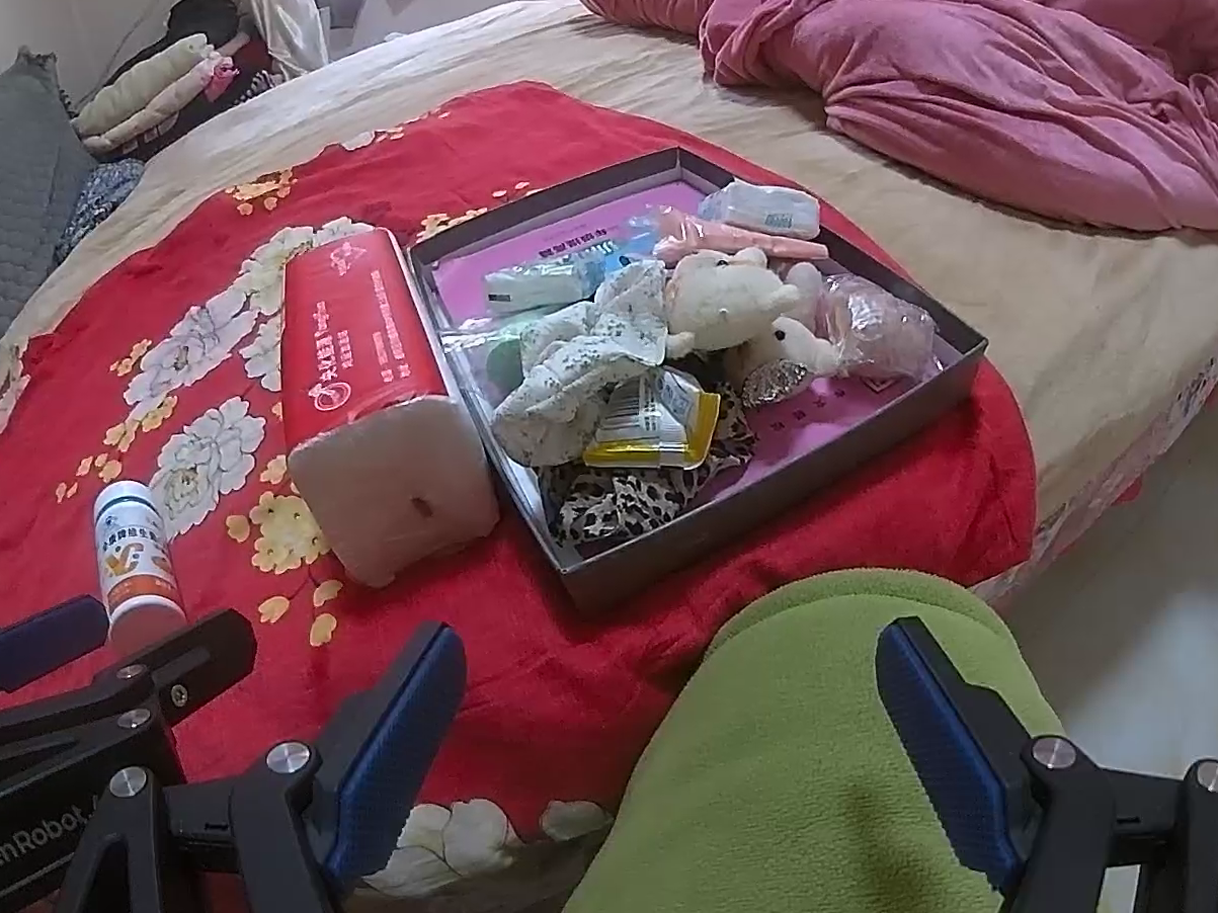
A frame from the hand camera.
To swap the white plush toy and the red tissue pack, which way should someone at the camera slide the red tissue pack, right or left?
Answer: Right
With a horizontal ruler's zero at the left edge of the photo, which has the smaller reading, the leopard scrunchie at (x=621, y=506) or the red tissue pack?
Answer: The red tissue pack
